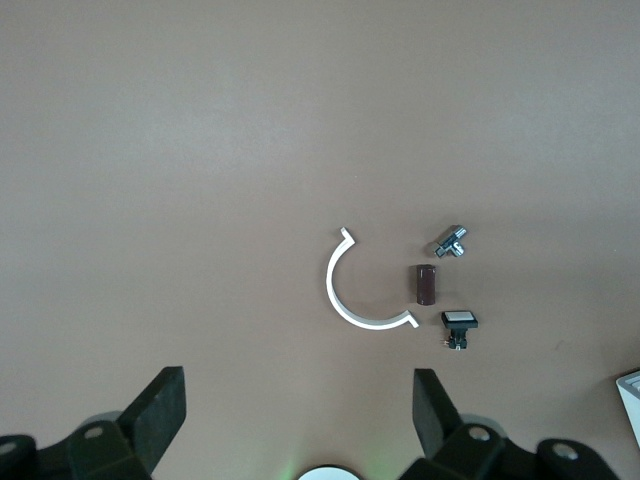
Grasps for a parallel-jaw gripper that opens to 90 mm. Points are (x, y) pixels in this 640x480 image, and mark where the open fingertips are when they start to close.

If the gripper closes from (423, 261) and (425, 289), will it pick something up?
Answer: No

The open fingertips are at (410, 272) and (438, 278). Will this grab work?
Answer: Yes

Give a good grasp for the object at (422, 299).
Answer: [[409, 283], [438, 282]]

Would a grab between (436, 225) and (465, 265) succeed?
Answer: Yes

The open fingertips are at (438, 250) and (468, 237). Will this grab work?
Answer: No

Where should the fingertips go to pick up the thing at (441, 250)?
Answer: [[440, 231], [464, 257]]

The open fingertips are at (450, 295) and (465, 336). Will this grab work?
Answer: No

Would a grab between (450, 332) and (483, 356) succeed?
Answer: No

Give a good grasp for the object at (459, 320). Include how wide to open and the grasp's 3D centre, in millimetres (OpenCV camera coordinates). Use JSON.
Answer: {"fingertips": [[435, 321], [479, 321]], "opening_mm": 73, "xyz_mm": [221, 127, 637]}

